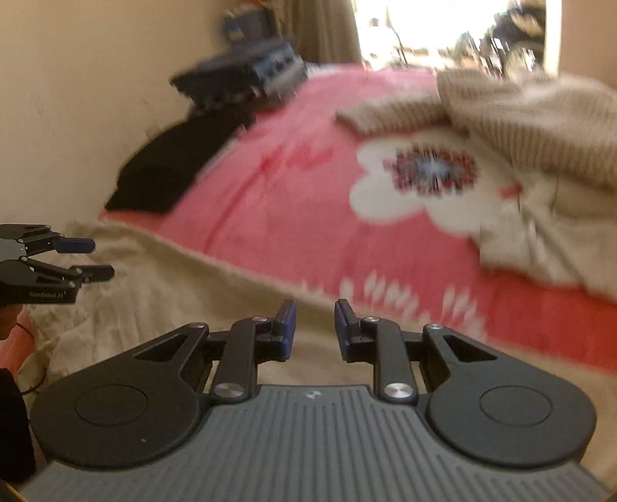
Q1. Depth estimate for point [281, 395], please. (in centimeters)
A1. It's 5.9 centimeters away.

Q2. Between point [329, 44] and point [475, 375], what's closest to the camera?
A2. Should be point [475, 375].

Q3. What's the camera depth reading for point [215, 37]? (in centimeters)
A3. About 122.6 centimeters.

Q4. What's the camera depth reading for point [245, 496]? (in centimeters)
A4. I'd estimate 3.2 centimeters.

